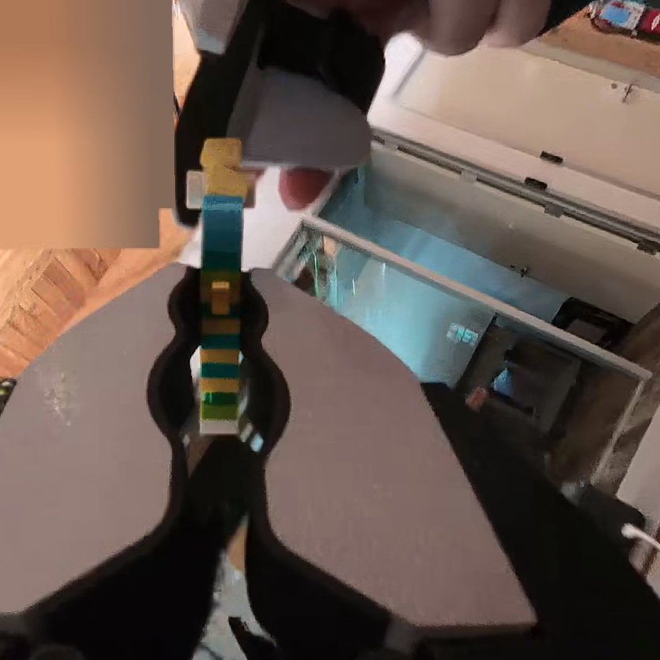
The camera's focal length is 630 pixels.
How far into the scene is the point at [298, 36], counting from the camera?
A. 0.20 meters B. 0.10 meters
A
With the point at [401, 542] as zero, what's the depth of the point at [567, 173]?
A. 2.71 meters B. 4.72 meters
B
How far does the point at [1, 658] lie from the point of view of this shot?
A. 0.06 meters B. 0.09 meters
A
